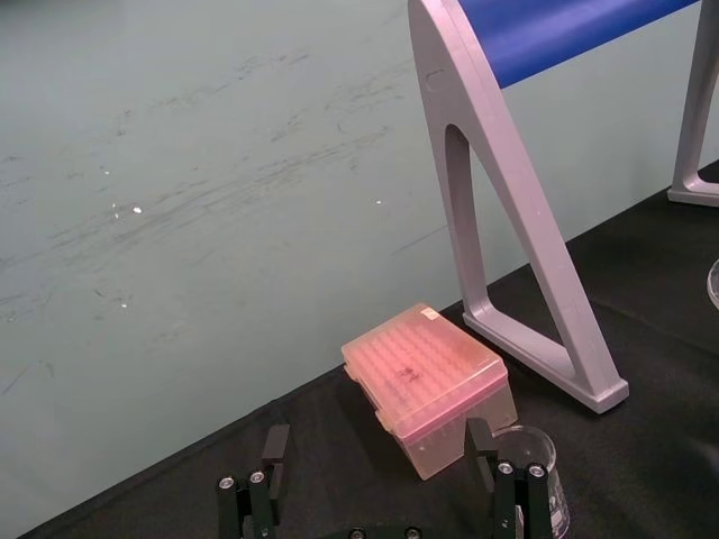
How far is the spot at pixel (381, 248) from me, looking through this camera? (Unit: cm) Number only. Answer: 73
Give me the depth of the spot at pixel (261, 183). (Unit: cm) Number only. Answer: 65
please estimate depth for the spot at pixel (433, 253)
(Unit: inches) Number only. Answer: 30
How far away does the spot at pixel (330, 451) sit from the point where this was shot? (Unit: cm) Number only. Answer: 35
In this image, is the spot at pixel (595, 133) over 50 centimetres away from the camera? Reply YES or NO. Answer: YES
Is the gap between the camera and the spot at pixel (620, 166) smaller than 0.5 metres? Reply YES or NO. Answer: NO
